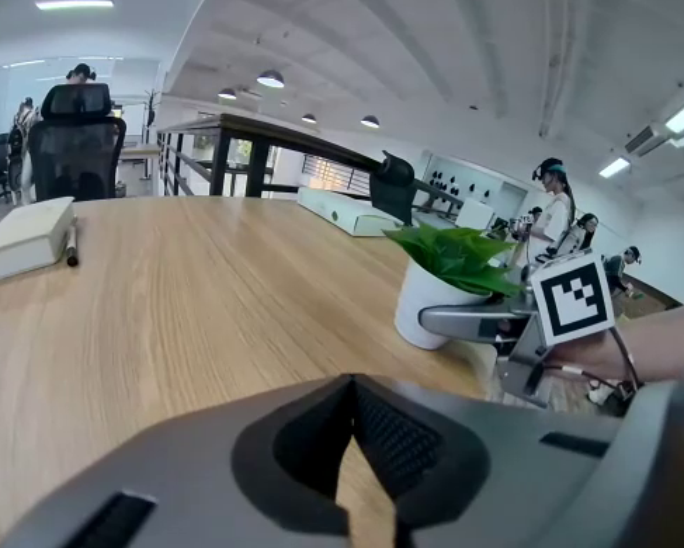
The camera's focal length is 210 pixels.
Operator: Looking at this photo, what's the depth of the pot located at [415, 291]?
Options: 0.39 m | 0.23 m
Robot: 0.23 m
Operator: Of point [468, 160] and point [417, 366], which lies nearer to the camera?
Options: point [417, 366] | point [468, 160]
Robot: point [417, 366]
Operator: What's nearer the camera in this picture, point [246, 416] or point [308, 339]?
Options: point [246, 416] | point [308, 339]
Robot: point [246, 416]
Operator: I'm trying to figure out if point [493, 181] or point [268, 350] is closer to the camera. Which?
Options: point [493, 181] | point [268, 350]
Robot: point [268, 350]
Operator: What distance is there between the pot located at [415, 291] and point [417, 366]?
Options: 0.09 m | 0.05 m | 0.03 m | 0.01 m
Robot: 0.09 m
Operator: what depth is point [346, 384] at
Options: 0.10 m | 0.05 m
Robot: 0.10 m
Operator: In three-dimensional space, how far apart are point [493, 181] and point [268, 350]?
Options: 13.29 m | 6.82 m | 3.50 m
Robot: 6.82 m
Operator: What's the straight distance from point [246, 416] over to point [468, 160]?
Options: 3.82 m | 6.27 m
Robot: 6.27 m
